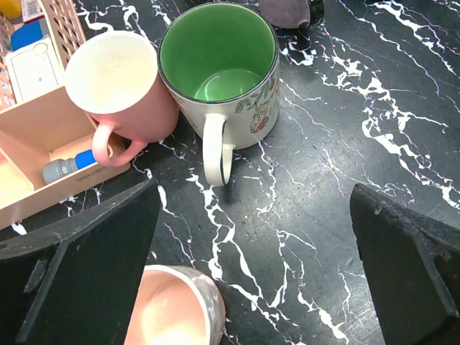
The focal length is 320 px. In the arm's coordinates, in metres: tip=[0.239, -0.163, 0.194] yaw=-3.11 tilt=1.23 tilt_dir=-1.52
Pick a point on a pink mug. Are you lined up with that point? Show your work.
Pink mug: at (113, 82)
Spot straight below the gripper: (263, 234)
Gap right in the image ~ -0.131 m
Gap up in the image ~ 0.121 m
Image right, in the arm's axes = (cos(yaw), sin(yaw)) = (cos(-3.11), sin(-3.11)) = (-1.000, -0.032)
Image up, in the arm's axes = (-sin(yaw), cos(yaw)) = (0.032, -1.000)
Move = gap right * image right + gap up * image up = -0.131 * (-1.000, -0.032) + 0.121 * (0.032, -1.000) = (0.135, -0.117) m
Target = tip + move = (0.239, -0.163) + (0.135, -0.117) = (0.374, -0.280) m
Length of the move = sqrt(0.135**2 + (-0.117)**2) = 0.179 m
Lined up (within 0.02 m)? 0.179 >= 0.02, so no
